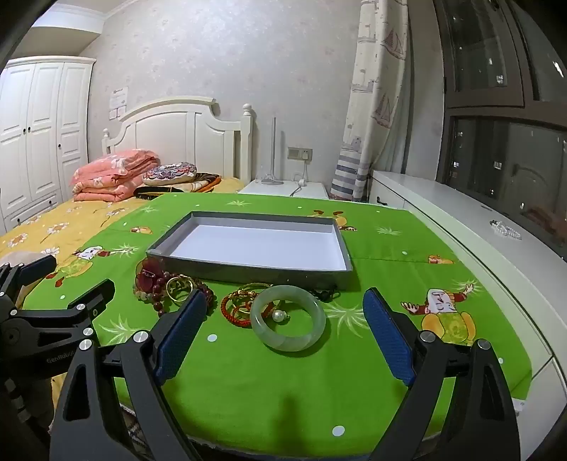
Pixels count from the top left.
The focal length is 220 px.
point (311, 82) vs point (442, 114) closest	Point (442, 114).
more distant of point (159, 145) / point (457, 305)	Point (159, 145).
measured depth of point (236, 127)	1.41 m.
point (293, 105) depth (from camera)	1.35 m.
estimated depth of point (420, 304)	0.25 m.
